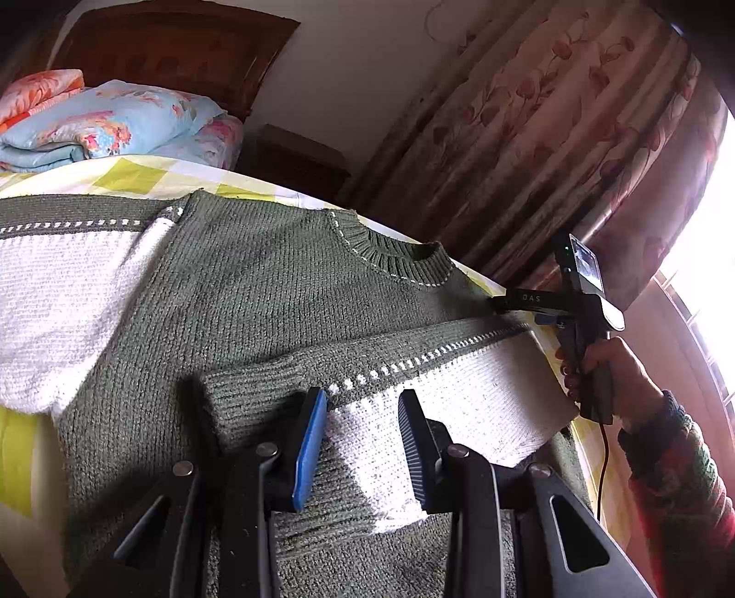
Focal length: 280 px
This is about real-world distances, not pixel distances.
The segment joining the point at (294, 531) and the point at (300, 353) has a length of 8 centimeters.
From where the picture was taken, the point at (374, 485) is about 11 centimeters away.
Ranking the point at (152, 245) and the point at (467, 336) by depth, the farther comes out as the point at (467, 336).
